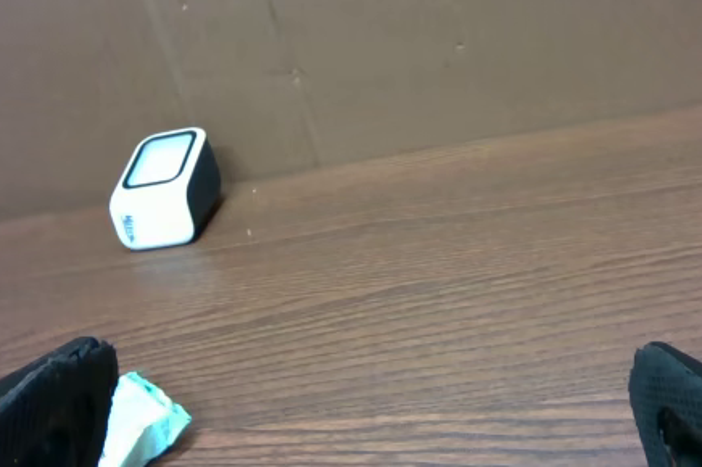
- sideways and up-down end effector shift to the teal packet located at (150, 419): 5.4 inches to the left; 7.3 inches down
